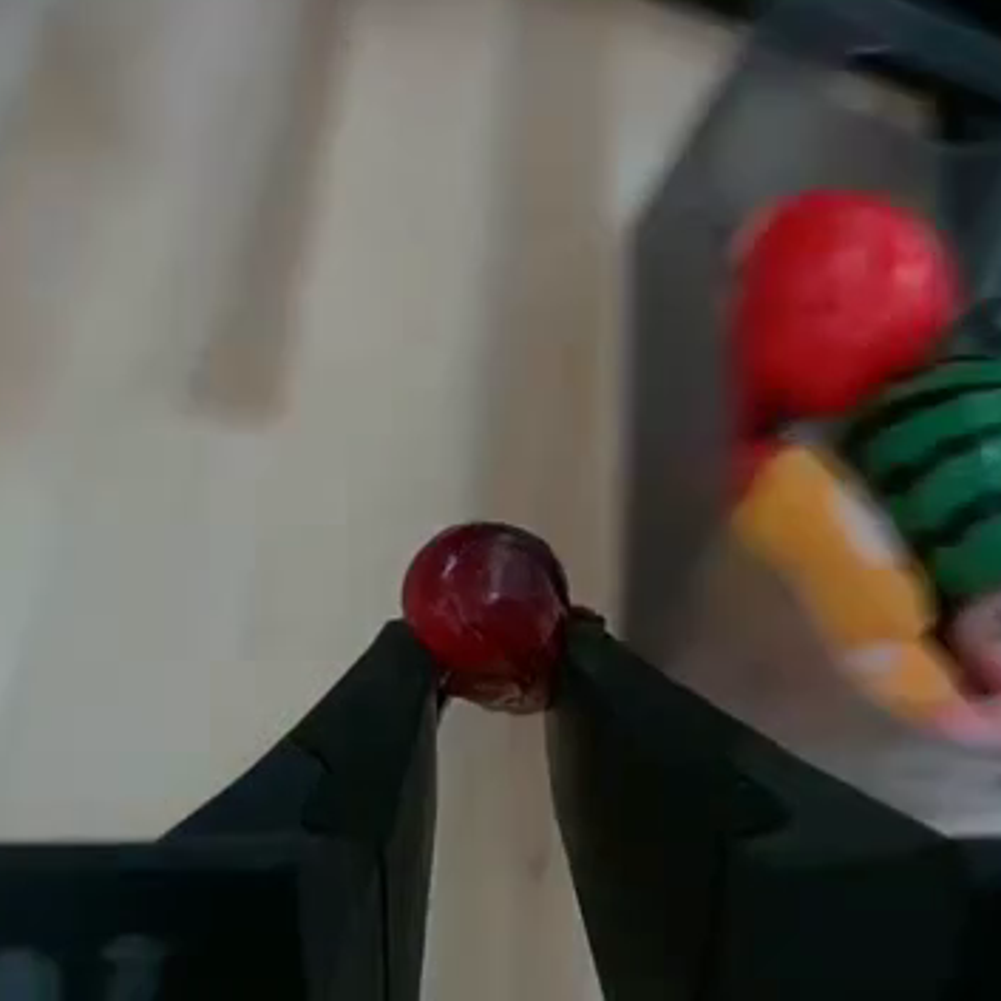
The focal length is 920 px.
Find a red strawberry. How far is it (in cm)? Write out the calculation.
Pixel: (840, 287)
Endpoints: (797, 197), (869, 397)
Apparent size = sqrt((869 - 797)^2 + (397 - 197)^2) = 213 px
Actual size ≈ 5.5 cm
Distance from the camera = focal length * actual size / apparent size = 920 * 5.5 / 213 = 23.8 cm
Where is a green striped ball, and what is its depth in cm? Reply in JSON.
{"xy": [982, 469], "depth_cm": 22.3}
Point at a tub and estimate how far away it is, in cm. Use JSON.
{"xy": [676, 406], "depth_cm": 24.3}
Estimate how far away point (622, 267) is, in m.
0.28
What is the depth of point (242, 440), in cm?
22.0
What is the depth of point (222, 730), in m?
0.20
